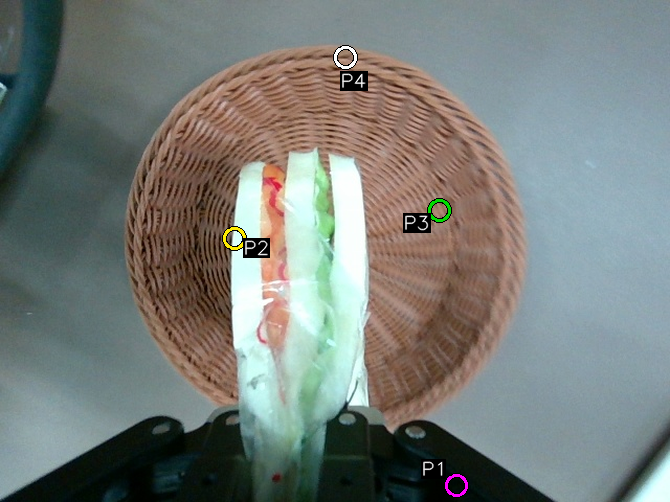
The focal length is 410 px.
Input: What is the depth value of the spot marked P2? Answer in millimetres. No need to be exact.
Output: 136 millimeters.
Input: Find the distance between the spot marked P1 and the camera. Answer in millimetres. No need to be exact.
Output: 90 millimeters.
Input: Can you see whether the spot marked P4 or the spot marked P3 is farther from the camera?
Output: The spot marked P3.
